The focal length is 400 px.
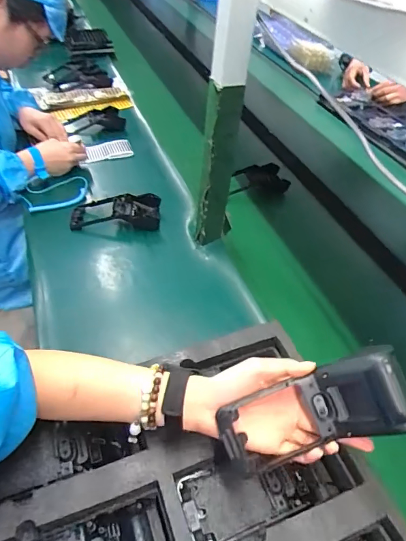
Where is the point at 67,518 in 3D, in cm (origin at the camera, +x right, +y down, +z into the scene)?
(-13.9, 25.4, 40.5)

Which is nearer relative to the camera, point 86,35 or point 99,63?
point 99,63

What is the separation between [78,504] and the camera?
1.309 ft

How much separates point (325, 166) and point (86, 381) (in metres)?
1.01

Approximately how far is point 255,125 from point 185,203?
1.236ft

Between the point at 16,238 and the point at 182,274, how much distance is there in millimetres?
521

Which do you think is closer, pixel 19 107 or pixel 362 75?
pixel 19 107

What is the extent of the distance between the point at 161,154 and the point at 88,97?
40.4cm

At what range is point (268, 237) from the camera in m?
0.86

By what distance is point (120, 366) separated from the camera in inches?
17.36

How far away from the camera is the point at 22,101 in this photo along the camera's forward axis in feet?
3.37

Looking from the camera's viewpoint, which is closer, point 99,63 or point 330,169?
point 330,169

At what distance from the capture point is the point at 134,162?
994 mm

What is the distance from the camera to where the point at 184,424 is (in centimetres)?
41.5

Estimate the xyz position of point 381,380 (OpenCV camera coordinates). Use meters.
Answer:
(0.160, 0.098, 0.354)

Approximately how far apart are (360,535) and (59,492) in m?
0.31

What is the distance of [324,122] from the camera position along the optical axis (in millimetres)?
1383

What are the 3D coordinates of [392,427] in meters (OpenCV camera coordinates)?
(0.169, 0.140, 0.353)

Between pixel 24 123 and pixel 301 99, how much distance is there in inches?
36.16

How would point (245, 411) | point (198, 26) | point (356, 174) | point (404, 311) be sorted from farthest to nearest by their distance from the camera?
point (198, 26) → point (356, 174) → point (404, 311) → point (245, 411)

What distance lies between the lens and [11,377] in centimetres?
36.3

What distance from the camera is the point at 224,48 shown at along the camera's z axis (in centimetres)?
72.6

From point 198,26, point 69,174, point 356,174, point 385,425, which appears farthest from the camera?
point 198,26
